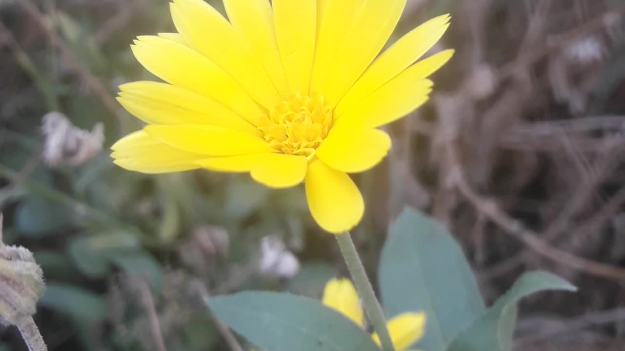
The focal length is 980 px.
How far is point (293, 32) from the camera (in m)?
0.167
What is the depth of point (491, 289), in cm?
26.3
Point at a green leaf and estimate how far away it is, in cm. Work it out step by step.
Pixel: (505, 314)
Edge pixels: (448, 350), (552, 274)
Span in the image = sqrt((552 - 448)^2 + (350 - 274)^2) = 129 px
Physical span: about 2.2 cm
Distance = focal length * physical span / span in the image = 980 * 2.2 / 129 = 16.7 cm
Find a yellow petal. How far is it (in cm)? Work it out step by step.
Pixel: (176, 106)
Edge pixels: (120, 93), (258, 130)
Span in the image = sqrt((258 - 120)^2 + (130 - 93)^2) = 143 px
Physical span: about 2.2 cm
Distance = focal length * physical span / span in the image = 980 * 2.2 / 143 = 15.1 cm
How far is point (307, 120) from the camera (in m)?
0.169
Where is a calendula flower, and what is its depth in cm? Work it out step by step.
Pixel: (353, 311)
Edge pixels: (324, 289), (419, 338)
Span in the image = sqrt((419 - 324)^2 + (338 - 289)^2) = 107 px
Physical span: about 2.1 cm
Distance = focal length * physical span / span in the image = 980 * 2.1 / 107 = 19.2 cm
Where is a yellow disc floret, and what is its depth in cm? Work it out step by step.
Pixel: (298, 124)
Edge pixels: (269, 142), (328, 106)
Span in the image = sqrt((328 - 269)^2 + (142 - 106)^2) = 69 px
Physical span: about 1.2 cm
Distance = focal length * physical span / span in the image = 980 * 1.2 / 69 = 17.0 cm
